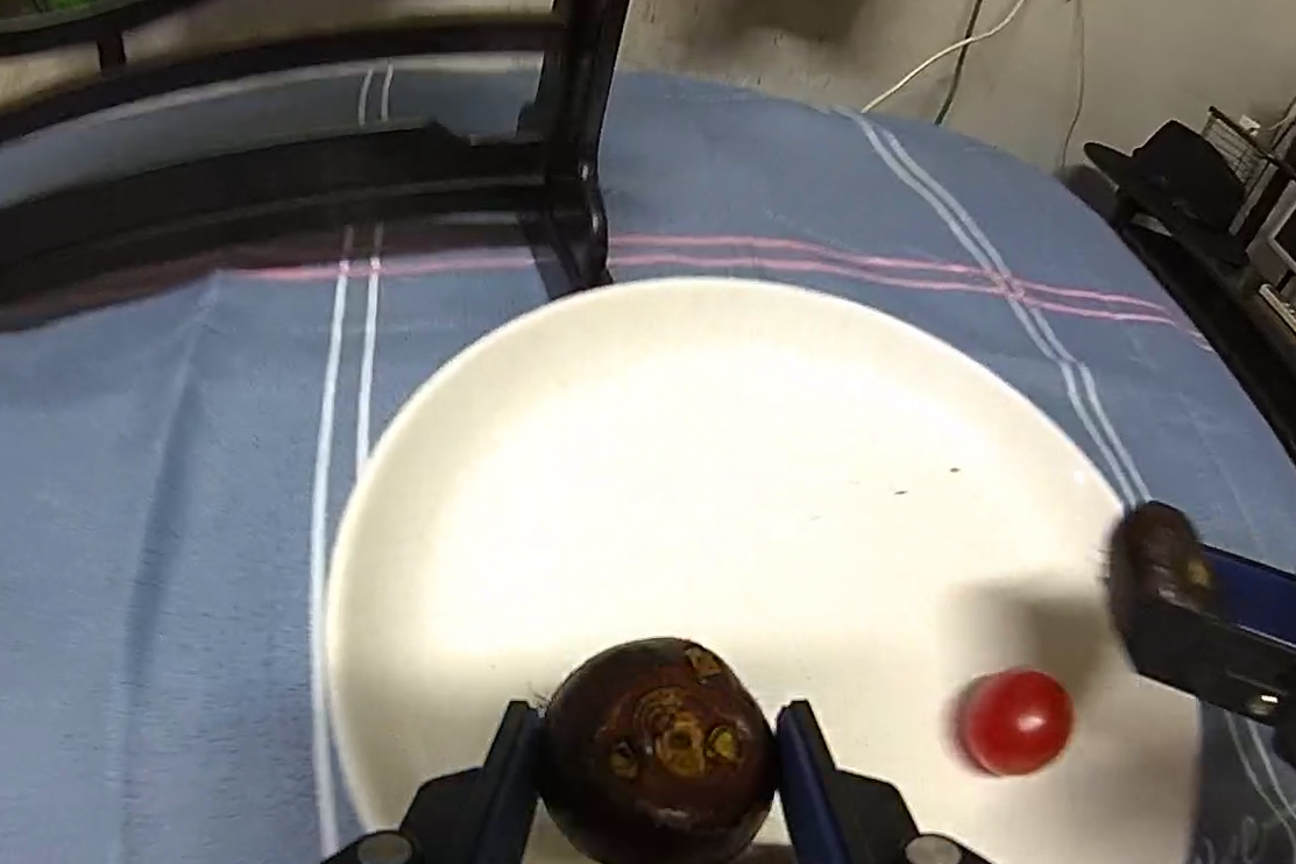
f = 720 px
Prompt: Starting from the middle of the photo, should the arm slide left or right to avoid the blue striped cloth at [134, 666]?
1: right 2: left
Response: 1: right

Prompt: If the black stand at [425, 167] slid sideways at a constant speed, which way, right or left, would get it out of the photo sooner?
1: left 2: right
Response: 1: left

